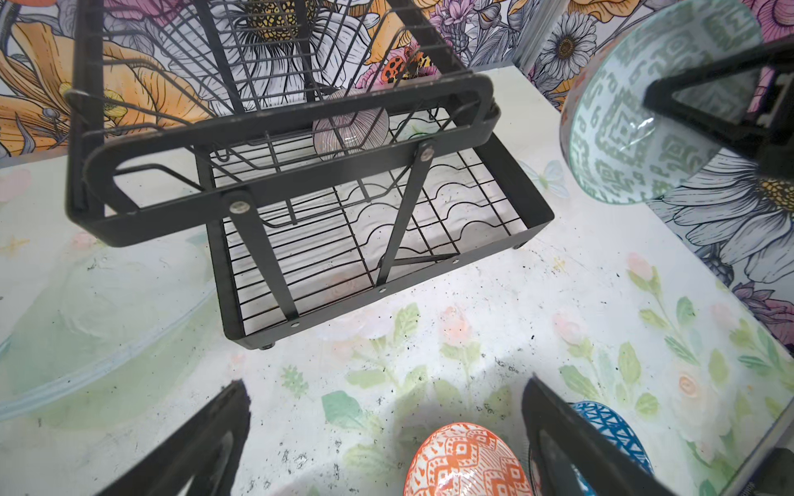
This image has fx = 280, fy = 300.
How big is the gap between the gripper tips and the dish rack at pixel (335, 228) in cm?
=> 31 centimeters
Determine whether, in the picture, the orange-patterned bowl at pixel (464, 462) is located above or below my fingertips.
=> below
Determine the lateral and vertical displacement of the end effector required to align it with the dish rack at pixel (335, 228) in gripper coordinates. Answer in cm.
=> left by 7 centimeters; down by 7 centimeters
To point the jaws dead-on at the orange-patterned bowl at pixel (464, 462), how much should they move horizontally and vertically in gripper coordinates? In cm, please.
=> right by 8 centimeters; down by 23 centimeters
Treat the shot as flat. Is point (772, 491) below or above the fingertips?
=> below
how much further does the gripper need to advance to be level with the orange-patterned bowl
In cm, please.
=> 10 centimeters
